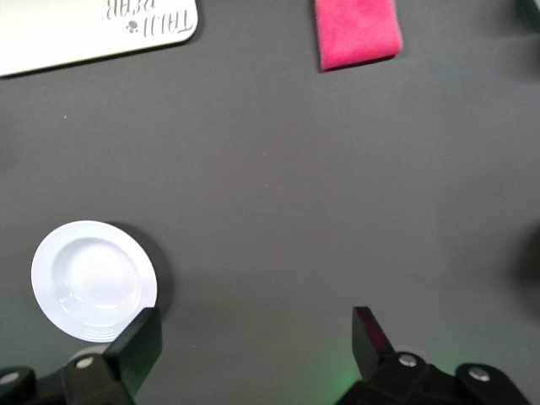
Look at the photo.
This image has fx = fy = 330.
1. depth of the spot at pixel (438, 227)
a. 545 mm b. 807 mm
a.
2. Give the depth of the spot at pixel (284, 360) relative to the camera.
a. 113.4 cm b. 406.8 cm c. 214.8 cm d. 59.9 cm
d.
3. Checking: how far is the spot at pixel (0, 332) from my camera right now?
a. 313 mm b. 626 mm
b.
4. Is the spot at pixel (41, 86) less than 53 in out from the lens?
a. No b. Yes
b.
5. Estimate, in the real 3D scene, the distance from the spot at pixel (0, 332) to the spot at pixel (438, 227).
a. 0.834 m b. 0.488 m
a.
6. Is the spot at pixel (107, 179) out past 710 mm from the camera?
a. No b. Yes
a.
